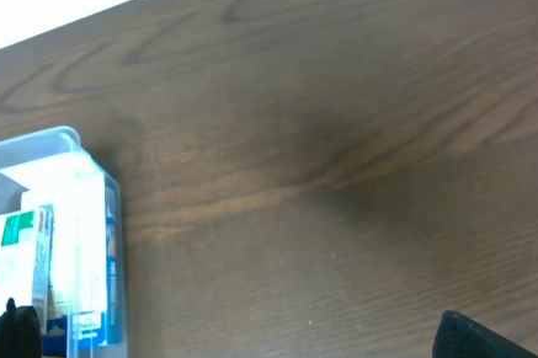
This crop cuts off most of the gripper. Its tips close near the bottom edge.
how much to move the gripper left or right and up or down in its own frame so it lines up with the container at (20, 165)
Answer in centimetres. It's 21.8 centimetres to the left and 6.7 centimetres down.
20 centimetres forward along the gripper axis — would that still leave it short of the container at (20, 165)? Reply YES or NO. YES
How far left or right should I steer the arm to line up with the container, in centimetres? For the container: 21.8 centimetres to the left.
